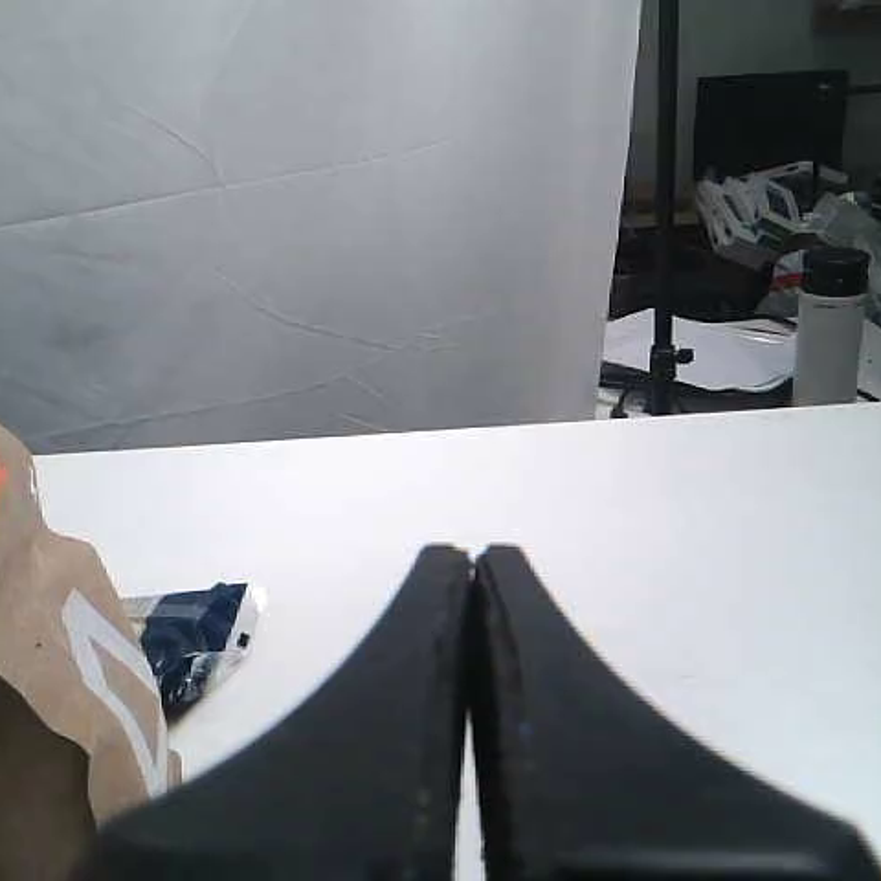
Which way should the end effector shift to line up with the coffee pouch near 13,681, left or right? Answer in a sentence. To bring the tool in line with the coffee pouch near 13,681, nudge it left.
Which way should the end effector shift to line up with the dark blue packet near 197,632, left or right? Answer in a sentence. To bring the tool in line with the dark blue packet near 197,632, nudge it left.
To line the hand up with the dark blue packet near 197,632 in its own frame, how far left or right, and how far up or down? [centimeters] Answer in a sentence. To line the gripper up with the dark blue packet near 197,632 in its own frame, it should move 12.8 centimeters to the left and 19.0 centimeters down.
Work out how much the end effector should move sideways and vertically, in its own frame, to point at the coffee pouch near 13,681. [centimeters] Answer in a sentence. Aligning the claw with the coffee pouch near 13,681 in gripper coordinates takes 12.3 centimeters to the left and 8.6 centimeters down.
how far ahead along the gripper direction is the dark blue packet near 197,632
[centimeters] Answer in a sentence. The axial distance from the jaws to the dark blue packet near 197,632 is 28.3 centimeters.
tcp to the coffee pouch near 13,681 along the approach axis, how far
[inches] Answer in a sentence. Only counting the approach direction, the coffee pouch near 13,681 is forward of the fingertip plane by 4.3 inches.
